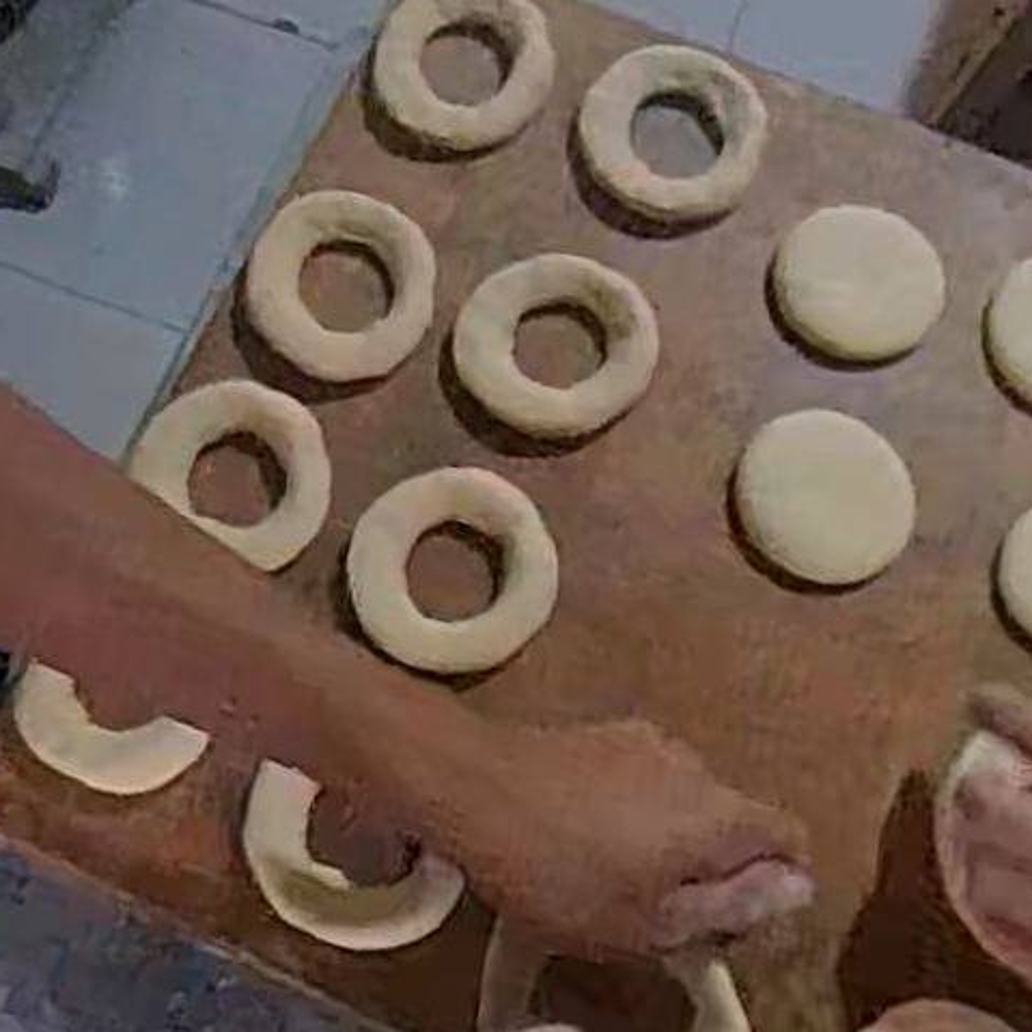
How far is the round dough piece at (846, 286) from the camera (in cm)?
59.6
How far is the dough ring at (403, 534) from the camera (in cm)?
54.6
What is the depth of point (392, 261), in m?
0.57
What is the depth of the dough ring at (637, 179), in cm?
60.6
